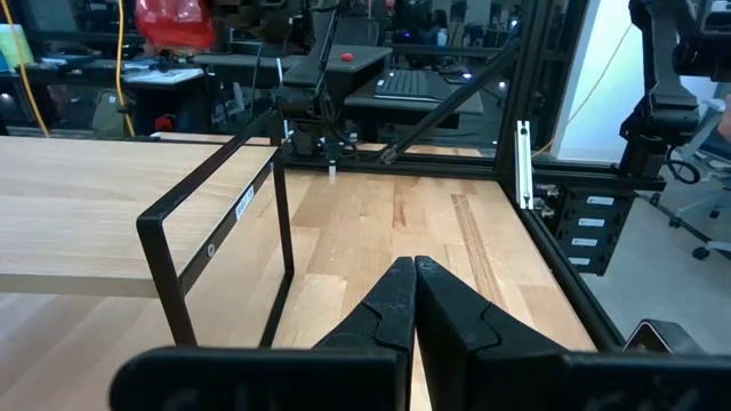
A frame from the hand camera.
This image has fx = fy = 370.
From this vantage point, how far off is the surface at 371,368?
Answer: Depth: 3.5 cm.
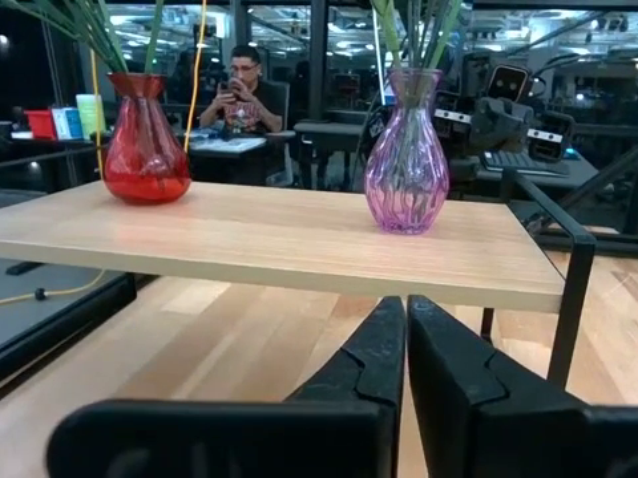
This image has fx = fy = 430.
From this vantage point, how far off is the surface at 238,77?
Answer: Depth: 274.4 cm.
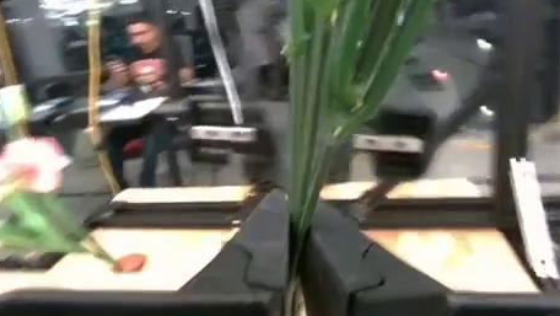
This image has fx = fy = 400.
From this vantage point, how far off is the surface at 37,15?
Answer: Depth: 324.7 cm.
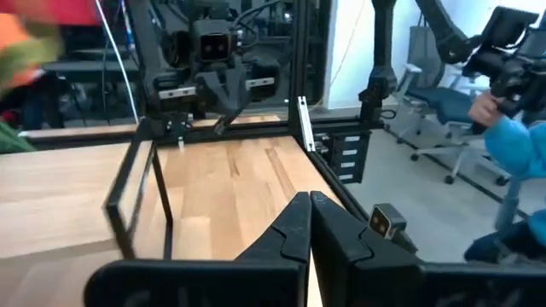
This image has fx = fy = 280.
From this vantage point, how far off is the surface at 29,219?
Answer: Depth: 23.4 cm.
